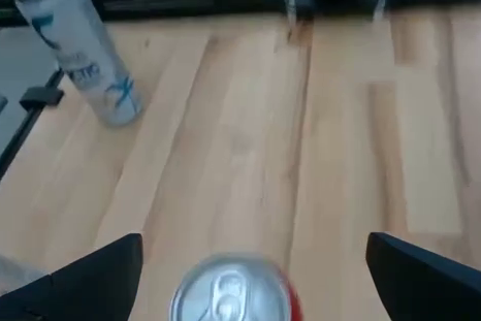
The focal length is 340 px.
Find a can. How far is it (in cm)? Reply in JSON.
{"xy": [235, 309], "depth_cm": 14.9}
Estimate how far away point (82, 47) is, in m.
0.305
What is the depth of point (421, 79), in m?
0.358
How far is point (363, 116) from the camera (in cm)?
34.6
